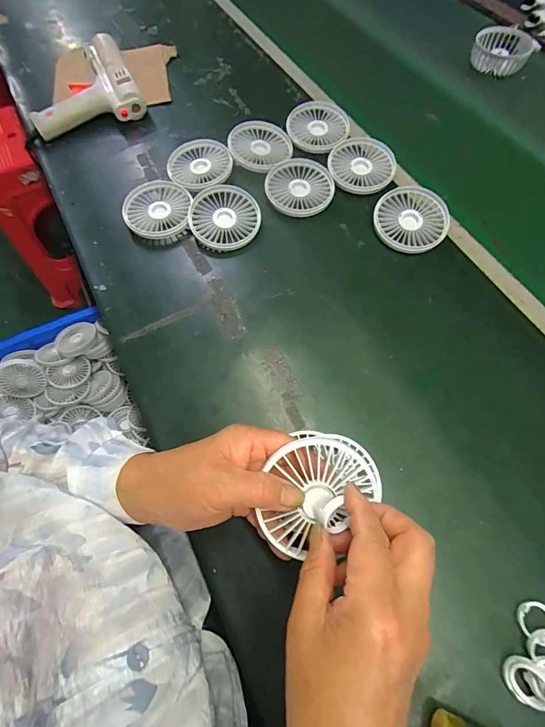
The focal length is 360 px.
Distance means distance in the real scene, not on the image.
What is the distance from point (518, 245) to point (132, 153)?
0.55m

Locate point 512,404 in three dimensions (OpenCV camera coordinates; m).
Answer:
(0.235, 0.040, 0.352)

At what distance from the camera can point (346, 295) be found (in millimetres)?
411

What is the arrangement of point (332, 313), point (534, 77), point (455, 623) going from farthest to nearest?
point (534, 77)
point (332, 313)
point (455, 623)

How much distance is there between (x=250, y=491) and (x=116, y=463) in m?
0.11

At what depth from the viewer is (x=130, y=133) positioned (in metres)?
0.56

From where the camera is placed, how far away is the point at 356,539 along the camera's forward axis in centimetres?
20.5

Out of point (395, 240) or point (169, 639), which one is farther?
point (395, 240)

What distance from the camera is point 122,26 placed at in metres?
0.70

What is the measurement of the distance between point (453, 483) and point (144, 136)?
0.62m

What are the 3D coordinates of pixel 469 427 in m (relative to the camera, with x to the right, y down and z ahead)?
(0.190, 0.062, 0.347)

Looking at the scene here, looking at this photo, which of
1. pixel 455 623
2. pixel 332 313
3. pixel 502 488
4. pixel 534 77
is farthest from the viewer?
pixel 534 77

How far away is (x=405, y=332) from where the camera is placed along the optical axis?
0.39 m

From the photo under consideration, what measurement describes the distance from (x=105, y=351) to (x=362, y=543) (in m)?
0.76

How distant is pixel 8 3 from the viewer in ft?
2.49

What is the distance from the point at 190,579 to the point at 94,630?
0.491 feet

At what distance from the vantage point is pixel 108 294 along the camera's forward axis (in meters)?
0.43

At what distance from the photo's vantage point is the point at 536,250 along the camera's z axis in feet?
1.49

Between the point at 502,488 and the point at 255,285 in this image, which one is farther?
the point at 255,285

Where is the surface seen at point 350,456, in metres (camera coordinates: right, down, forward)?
(0.057, 0.067, 0.261)

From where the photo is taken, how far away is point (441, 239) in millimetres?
432

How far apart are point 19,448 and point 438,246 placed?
477mm
